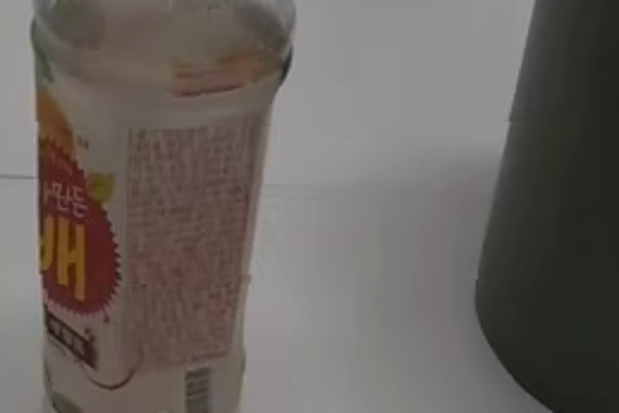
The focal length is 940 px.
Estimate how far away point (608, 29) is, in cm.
28.0
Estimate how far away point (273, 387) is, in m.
0.354
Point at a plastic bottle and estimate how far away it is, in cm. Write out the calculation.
Pixel: (151, 118)
Edges: (36, 94), (272, 110)
Size in pixels = √((272 - 36)² + (110 - 94)²) = 237 px
True size ≈ 6.1 cm
Depth = focal length × true size / size in pixels = 940 × 6.1 / 237 = 24.2 cm
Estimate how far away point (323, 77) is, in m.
0.541
